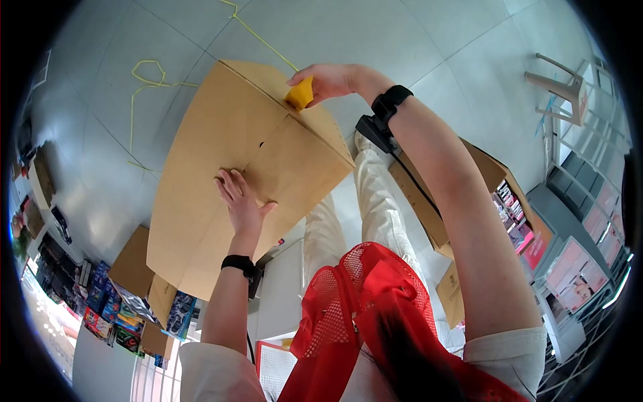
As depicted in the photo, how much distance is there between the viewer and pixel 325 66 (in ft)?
0.834

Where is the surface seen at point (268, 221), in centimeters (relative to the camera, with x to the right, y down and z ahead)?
(-13.4, 5.1, 48.9)

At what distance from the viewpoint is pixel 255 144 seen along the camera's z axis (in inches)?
14.74

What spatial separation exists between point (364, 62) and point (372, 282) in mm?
860

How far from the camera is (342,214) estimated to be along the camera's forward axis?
4.632 ft

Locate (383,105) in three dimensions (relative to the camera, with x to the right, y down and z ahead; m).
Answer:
(0.079, -0.125, 0.244)

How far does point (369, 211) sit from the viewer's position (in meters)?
0.672

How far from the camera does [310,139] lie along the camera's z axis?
0.373m

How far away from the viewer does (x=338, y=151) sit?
1.299 feet

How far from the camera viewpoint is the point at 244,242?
1.179 ft

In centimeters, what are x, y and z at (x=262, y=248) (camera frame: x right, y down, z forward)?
(-16.4, 12.9, 52.4)

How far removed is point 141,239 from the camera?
42.40 inches

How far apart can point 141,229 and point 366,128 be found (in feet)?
5.203

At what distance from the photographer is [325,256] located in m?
0.606

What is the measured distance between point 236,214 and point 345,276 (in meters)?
0.260
